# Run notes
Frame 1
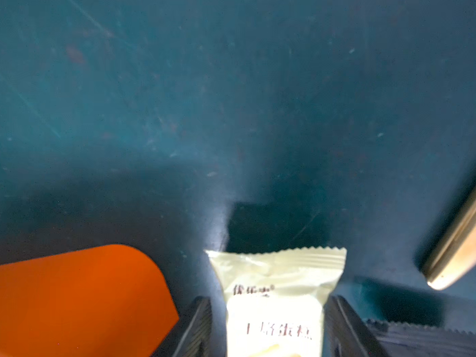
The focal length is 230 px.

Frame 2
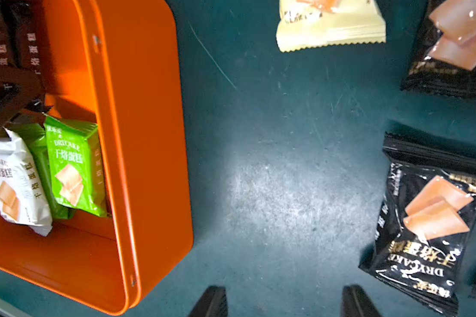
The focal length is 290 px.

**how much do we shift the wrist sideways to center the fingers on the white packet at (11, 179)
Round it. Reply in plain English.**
To be in line with the white packet at (11, 179), the fingertips should slide 21 cm left.

